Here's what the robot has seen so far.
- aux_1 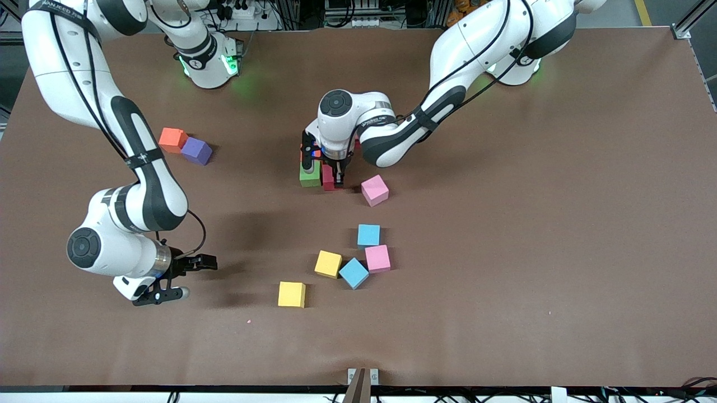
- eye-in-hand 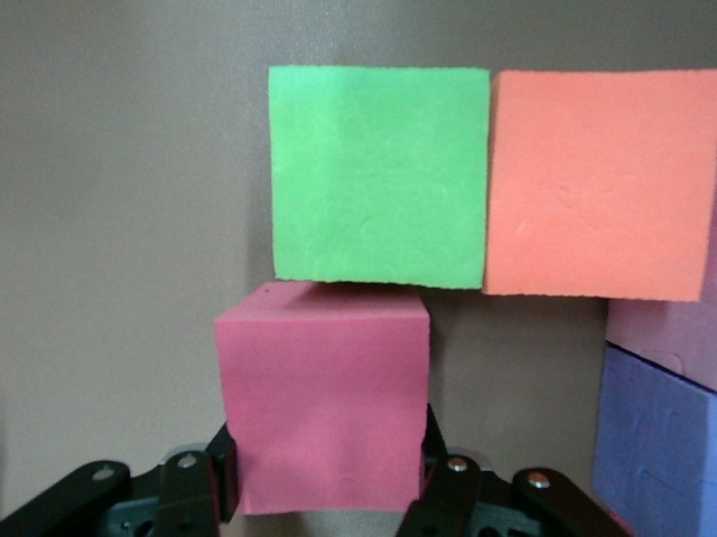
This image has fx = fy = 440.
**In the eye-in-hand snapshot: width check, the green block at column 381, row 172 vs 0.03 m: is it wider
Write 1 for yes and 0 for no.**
1

